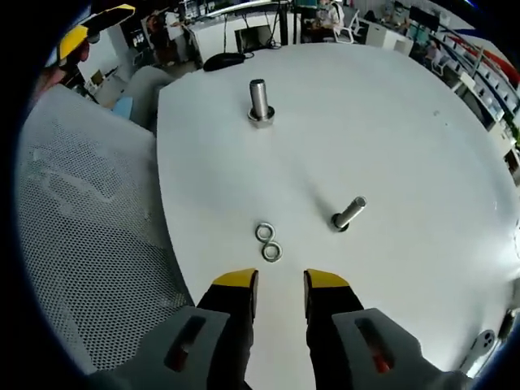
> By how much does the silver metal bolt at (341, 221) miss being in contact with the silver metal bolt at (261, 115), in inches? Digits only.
5.5
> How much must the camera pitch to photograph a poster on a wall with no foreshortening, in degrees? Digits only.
64
